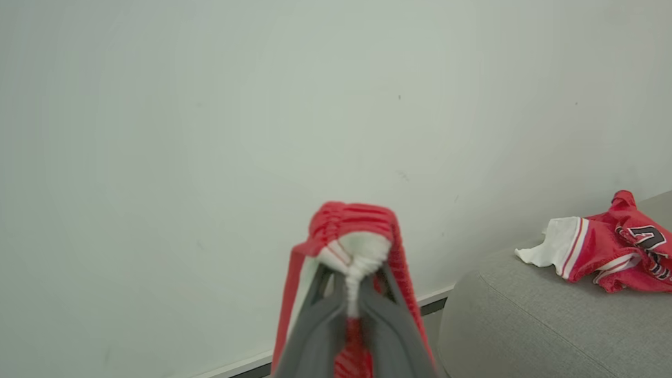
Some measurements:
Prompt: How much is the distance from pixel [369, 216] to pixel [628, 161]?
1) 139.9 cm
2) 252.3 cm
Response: 1)

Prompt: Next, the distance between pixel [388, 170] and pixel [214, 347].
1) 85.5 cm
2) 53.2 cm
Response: 2)

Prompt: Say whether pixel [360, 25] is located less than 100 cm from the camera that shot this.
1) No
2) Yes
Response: 2)

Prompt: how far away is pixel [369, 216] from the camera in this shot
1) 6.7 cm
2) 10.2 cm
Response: 2)

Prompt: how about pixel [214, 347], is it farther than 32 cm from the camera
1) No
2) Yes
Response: 2)

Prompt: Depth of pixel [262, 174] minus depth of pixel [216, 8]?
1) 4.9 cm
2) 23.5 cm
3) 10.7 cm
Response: 3)

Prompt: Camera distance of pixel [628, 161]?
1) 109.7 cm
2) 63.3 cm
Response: 1)

